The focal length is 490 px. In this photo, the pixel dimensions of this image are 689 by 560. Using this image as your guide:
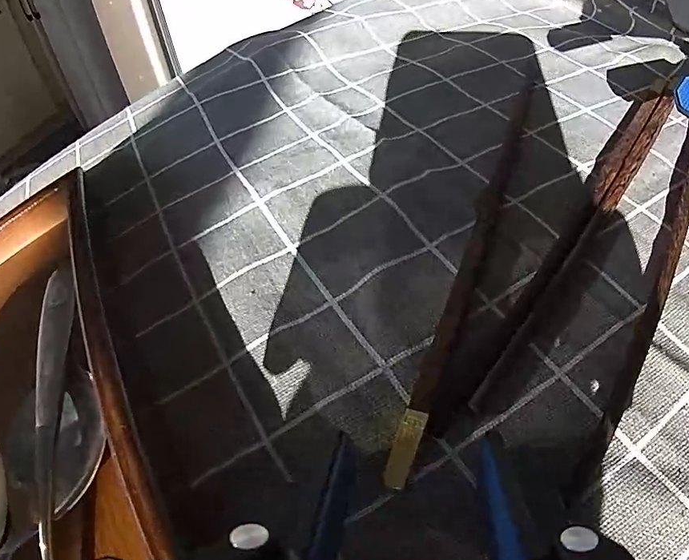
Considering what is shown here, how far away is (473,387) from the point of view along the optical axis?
135 mm

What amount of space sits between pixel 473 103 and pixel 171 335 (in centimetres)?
17.7

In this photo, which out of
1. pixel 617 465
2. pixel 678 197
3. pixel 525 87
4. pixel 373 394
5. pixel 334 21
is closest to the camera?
pixel 617 465

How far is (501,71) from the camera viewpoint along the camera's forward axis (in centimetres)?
25.2

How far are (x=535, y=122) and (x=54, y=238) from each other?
0.773ft

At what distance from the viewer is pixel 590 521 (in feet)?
0.337

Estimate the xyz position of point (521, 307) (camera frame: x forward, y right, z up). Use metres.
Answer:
(0.149, 0.056, -0.008)

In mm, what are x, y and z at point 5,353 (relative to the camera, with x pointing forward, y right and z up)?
(167, -142, -26)

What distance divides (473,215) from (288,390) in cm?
9.3

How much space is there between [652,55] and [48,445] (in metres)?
0.371

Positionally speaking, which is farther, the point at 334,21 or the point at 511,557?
the point at 334,21

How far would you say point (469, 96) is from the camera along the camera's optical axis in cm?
23.7

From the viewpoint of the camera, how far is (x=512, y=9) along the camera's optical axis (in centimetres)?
31.8

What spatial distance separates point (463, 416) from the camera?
0.130 metres

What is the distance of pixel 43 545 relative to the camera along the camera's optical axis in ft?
0.332

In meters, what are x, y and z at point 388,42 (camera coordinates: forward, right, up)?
(0.291, 0.024, 0.153)

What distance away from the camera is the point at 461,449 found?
0.124 meters

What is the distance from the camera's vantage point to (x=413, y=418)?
0.128 metres

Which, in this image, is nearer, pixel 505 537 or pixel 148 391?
pixel 505 537

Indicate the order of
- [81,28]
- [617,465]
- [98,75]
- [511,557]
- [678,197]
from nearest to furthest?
1. [511,557]
2. [617,465]
3. [678,197]
4. [81,28]
5. [98,75]

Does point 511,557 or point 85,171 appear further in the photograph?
point 85,171

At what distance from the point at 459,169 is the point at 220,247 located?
102 millimetres

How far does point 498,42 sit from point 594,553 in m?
0.298
